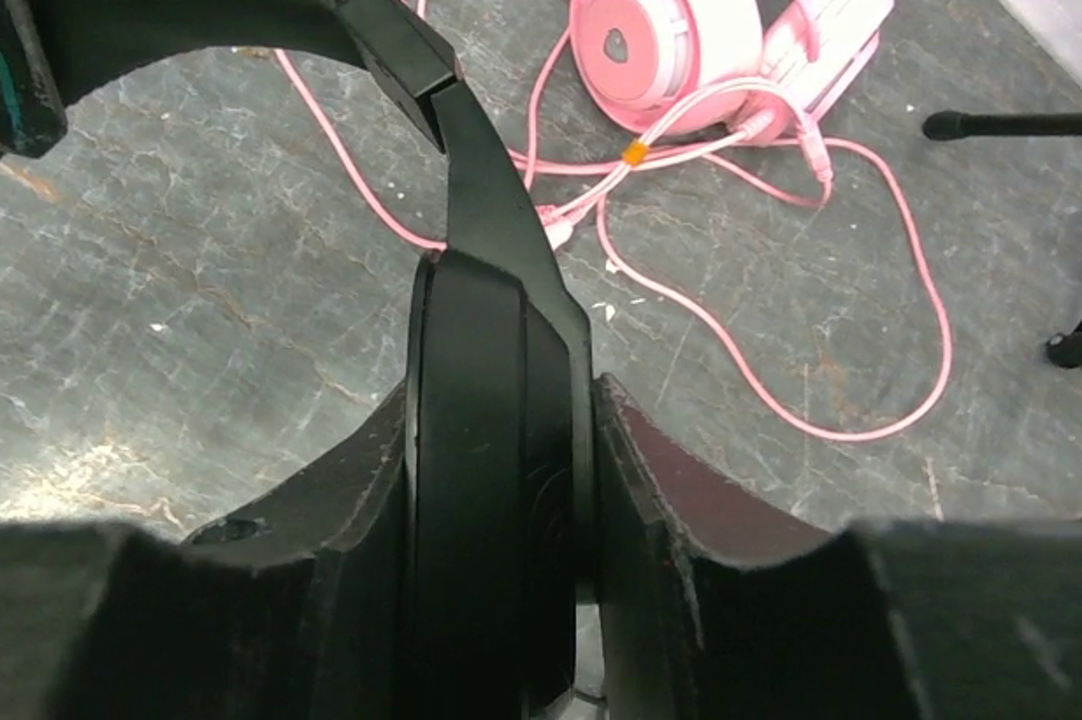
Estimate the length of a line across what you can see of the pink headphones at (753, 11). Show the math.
Real span ≈ 15.2 cm
Edges: (571, 11), (889, 11)
Span in the image = 889 - 571 = 318 px
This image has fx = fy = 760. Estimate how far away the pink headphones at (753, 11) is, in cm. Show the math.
Distance from the camera = focal length × real span / span in the image = 760 × 15.2 / 318 = 36.3 cm
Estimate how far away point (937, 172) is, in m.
0.471
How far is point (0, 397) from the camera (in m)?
0.332
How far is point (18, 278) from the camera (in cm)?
34.4
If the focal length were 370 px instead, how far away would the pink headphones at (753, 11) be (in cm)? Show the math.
Distance from the camera = focal length × real span / span in the image = 370 × 15.2 / 318 = 17.7 cm
